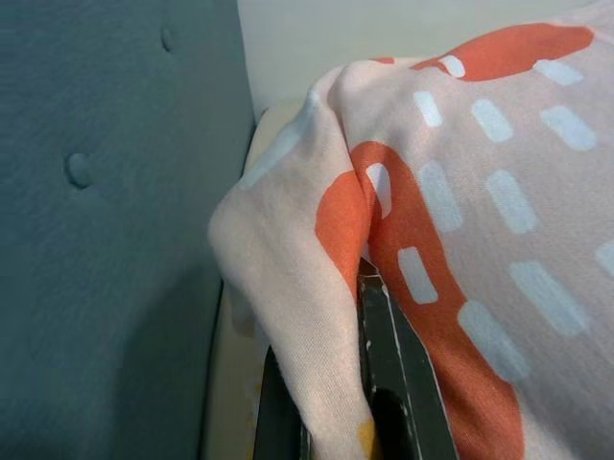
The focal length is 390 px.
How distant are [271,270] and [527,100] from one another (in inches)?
3.69

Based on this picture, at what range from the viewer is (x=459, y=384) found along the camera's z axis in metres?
0.08

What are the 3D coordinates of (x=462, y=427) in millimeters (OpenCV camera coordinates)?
(31, 40, 77)

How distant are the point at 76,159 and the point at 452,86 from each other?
0.626 ft

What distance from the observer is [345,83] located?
129mm

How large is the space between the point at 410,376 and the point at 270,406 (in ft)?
0.08

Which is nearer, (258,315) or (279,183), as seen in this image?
(258,315)

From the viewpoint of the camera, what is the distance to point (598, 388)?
0.08 metres

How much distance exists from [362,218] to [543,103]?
0.232ft

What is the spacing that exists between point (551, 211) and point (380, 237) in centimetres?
4.1

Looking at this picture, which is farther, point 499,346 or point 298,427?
point 499,346

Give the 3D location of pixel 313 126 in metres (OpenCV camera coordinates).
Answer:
(0.001, -0.030, 0.115)

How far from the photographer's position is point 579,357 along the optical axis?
0.08m

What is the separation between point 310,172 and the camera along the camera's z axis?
10.2 centimetres

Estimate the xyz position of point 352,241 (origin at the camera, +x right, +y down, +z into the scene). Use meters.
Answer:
(0.009, 0.003, 0.085)

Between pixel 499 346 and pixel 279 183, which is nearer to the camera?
pixel 499 346

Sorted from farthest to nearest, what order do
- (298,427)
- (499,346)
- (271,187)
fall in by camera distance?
(271,187) > (499,346) > (298,427)

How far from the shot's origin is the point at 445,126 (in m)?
0.11

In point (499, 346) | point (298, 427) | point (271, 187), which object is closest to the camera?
point (298, 427)

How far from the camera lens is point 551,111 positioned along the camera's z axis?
0.368ft

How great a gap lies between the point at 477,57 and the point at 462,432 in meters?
0.11

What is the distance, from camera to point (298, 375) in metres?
0.07

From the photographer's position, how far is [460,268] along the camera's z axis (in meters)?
0.09
